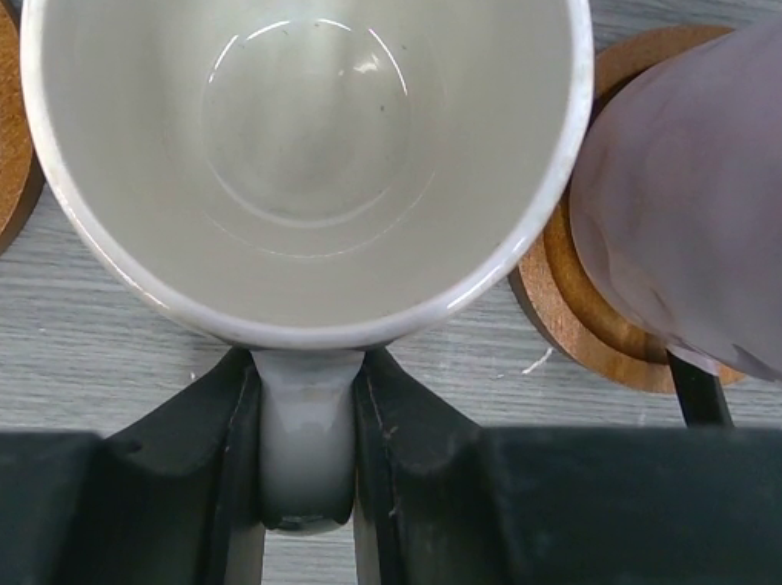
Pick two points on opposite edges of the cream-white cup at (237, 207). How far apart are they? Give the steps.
True span ≈ 7.1 cm
Endpoints: (63, 207), (553, 207)
Span in pixels = 553 − 63 = 490 px
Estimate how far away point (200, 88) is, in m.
0.153
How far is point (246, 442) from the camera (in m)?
0.094
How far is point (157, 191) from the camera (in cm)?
12.3
